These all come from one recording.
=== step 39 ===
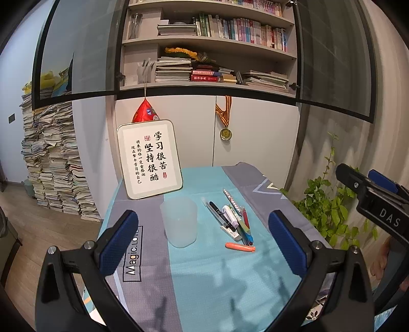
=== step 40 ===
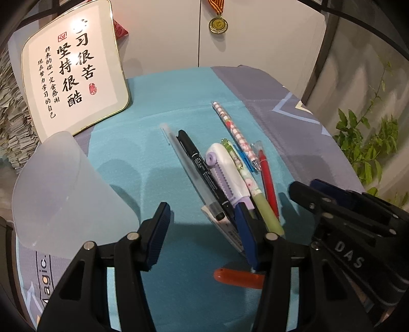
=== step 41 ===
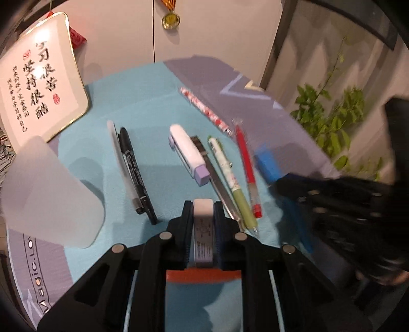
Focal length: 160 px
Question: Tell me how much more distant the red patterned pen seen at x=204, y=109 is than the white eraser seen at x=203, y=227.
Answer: 11.4 centimeters

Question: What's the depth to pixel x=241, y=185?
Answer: 17.1 centimeters

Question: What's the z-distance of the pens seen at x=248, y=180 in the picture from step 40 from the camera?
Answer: 14.0 centimeters

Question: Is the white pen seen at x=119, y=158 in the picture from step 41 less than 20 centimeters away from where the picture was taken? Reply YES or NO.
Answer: YES

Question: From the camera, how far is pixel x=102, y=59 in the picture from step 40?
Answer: 16.5 centimeters

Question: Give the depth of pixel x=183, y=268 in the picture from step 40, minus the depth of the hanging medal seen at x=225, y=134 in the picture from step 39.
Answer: -68.1 centimeters

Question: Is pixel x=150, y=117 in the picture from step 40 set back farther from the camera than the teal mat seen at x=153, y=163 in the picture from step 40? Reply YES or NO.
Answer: YES

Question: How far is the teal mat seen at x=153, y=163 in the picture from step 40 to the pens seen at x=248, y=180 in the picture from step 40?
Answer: 10.6 centimeters

